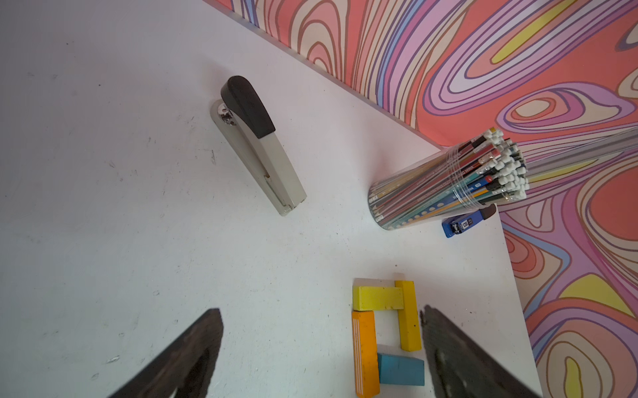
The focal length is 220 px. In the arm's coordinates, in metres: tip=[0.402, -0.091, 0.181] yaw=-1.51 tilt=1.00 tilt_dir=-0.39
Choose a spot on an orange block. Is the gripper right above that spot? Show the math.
Orange block: pixel (364, 335)
Going straight down, the gripper lands at: (227, 306)
Offset right in the picture ≈ 0.168 m
Offset up in the picture ≈ -0.034 m
Picture right, in the arm's axes = (cos(yaw), sin(yaw)) = (cos(-1.51), sin(-1.51)) = (0.061, -0.998)
Picture up, in the arm's axes = (-sin(yaw), cos(yaw)) = (0.998, 0.061)
Move = offset right * picture right + offset up * picture up = 0.168 * (0.061, -0.998) + (-0.034) * (0.998, 0.061) = (-0.024, -0.170) m
New position = tip + move = (0.402, -0.091) + (-0.024, -0.170) = (0.378, -0.261) m
Distance to move = sqrt((-0.024)^2 + (-0.170)^2) = 0.172 m
Lined up (within 0.02 m)? 0.172 >= 0.02, so no
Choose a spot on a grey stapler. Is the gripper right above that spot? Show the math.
Grey stapler: pixel (240, 116)
Going straight down, the gripper lands at: (227, 306)
Offset right in the picture ≈ -0.025 m, ignoring height (the point only appears right of the landing spot because of the viewpoint)
Offset up in the picture ≈ 0.171 m
Picture right, in the arm's axes = (cos(yaw), sin(yaw)) = (cos(-1.51), sin(-1.51)) = (0.061, -0.998)
Picture up, in the arm's axes = (-sin(yaw), cos(yaw)) = (0.998, 0.061)
Move = offset right * picture right + offset up * picture up = -0.025 * (0.061, -0.998) + 0.171 * (0.998, 0.061) = (0.169, 0.035) m
New position = tip + move = (0.402, -0.091) + (0.169, 0.035) = (0.571, -0.056) m
Distance to move = sqrt(0.169^2 + 0.035^2) = 0.173 m
Lined up (within 0.02 m)? 0.173 >= 0.02, so no
